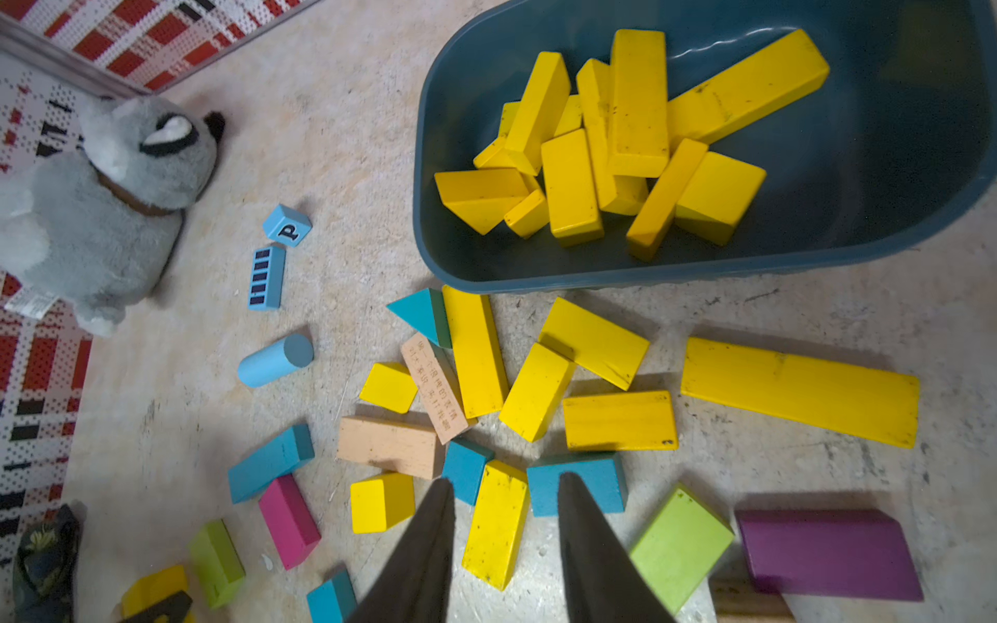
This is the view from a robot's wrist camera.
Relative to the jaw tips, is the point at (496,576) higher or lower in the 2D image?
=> lower
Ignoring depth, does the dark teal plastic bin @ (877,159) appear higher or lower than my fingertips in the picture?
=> higher
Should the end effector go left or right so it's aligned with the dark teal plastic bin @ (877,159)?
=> right
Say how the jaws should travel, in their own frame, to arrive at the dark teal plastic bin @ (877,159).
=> right: 18.1 cm; up: 7.2 cm; forward: 12.0 cm
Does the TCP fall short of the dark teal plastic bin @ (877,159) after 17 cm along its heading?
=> no
